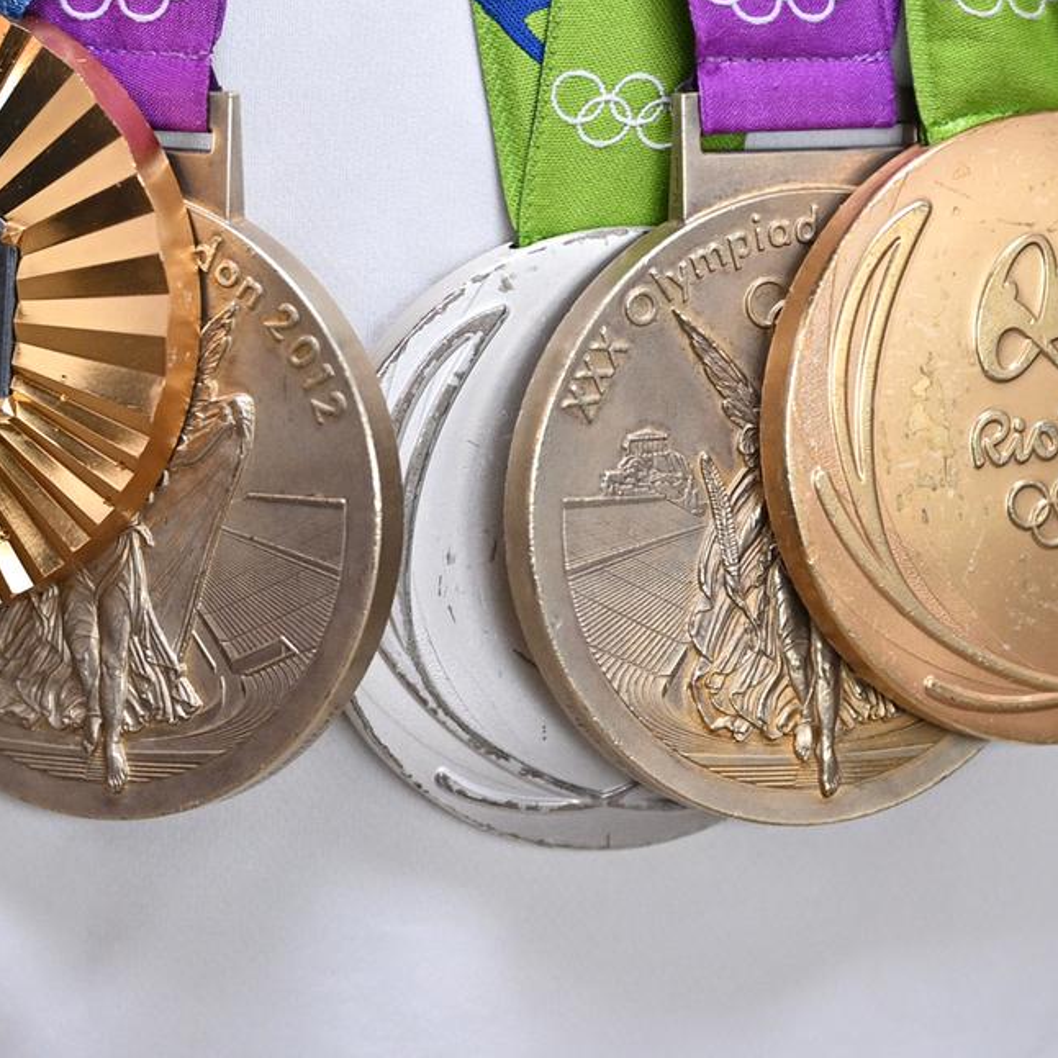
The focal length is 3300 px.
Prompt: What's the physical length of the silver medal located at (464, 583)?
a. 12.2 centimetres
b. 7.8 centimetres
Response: b.

